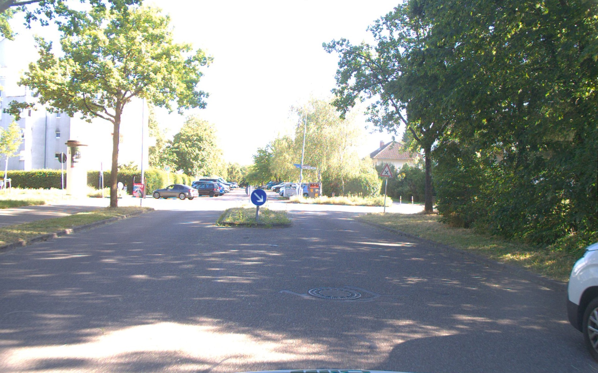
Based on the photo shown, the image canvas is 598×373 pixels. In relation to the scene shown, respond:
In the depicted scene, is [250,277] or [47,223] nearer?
[250,277]

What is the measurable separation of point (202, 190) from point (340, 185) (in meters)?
14.4

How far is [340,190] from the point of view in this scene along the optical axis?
53765 mm

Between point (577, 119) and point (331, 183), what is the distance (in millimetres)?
44554

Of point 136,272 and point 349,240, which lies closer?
point 136,272

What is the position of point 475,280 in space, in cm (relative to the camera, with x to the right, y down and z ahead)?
(300, 163, 880)

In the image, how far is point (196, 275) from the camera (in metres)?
8.42

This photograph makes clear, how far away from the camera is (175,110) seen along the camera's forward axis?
27.8m

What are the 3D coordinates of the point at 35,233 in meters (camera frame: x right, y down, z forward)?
(-7.56, 1.35, 14.18)

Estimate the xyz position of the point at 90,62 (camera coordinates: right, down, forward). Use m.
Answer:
(-10.46, -5.65, 24.67)

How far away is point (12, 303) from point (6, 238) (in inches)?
262

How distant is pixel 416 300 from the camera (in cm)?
703

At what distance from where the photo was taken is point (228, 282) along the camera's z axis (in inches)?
310

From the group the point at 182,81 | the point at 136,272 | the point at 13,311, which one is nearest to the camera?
the point at 13,311

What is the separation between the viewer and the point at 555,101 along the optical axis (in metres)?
12.0

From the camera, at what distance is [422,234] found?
1604 cm

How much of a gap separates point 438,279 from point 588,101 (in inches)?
226

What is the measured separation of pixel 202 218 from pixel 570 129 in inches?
608

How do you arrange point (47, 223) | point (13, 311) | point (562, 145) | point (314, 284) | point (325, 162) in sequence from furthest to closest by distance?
point (325, 162) → point (47, 223) → point (562, 145) → point (314, 284) → point (13, 311)

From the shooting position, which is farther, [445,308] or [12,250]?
[12,250]

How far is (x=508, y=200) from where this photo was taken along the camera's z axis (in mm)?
13222

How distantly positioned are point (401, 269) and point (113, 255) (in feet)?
20.0

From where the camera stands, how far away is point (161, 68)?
75.6ft
